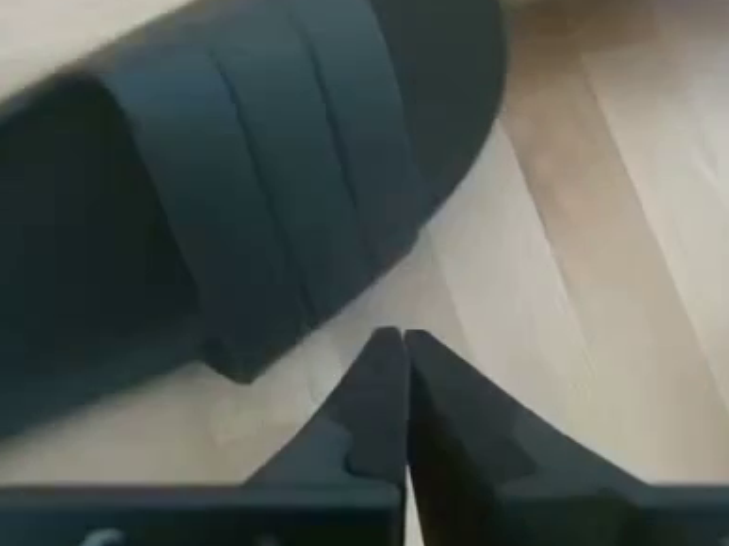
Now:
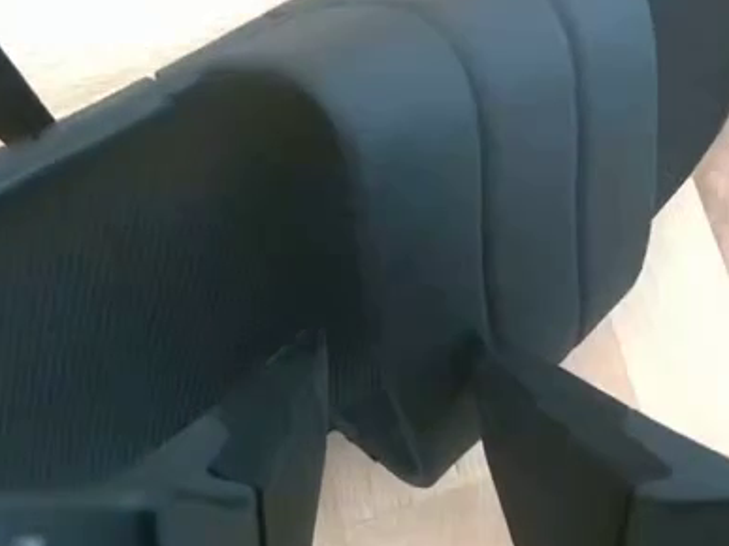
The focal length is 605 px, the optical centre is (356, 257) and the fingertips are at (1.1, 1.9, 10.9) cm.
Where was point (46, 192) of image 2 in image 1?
out of view
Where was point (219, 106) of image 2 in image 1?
[71, 108]
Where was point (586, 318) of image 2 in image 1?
[376, 269]
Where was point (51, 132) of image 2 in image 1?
out of view
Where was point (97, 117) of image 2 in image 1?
out of view
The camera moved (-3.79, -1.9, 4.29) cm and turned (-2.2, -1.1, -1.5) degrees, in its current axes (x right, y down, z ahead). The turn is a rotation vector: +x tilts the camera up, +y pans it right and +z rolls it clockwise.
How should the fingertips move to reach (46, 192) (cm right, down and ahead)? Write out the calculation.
Match in image 1: out of view, so can't triangulate
Depth ~ 9.3 cm
Right of the camera = (x - centre x) * depth / focal length = (46 - 356) * 9.3 / 605 = -4.8 cm
Down from the camera = (y - centre y) * depth / focal length = (192 - 257) * 9.3 / 605 = -1.0 cm
From the fingertips = (right, down, depth) - fingertips = (-4.8, -1.0, 9.3) - (1.1, 1.9, 10.9) = (-5.9, -2.9, -1.6) cm
Between the fingers? no
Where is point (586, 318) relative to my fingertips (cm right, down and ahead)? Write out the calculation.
Match in image 1: (376, 269)
Lens distortion: small
Corrected for the turn = (376, 269) rotated by (2.2, 1.1, 1.5) degrees = (388, 246)
Disparity in x = 388 - 586 = -198 px
Pixels from centre = 388 - 356 = 32 px
Depth = (focal length * move right - pixels from centre * move ahead) / disparity = (605 * (-3.79) - 32 * 4.29) / (-198) = (-2292.95 - 137.28) / (-198) = -2430.23 / (-198) = 12.3 cm
Right of the camera = (x - centre x) * depth / focal length = (586 - 356) * 12.3 / 605 = 4.7 cm
Down from the camera = (y - centre y) * depth / focal length = (318 - 257) * 12.3 / 605 = 1.2 cm
From the fingertips = (right, down, depth) - fingertips = (4.7, 1.2, 12.3) - (1.1, 1.9, 10.9) = (3.6, -0.7, 1.4) cm
Between the fingers? no
